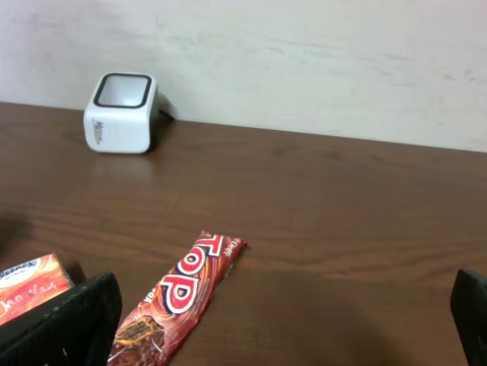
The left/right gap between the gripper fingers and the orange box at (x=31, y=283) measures 189mm to the left.
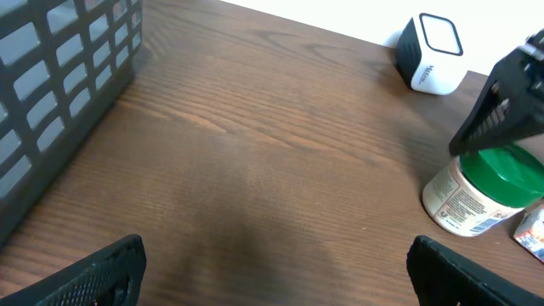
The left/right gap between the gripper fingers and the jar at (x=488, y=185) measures 180mm to the right.
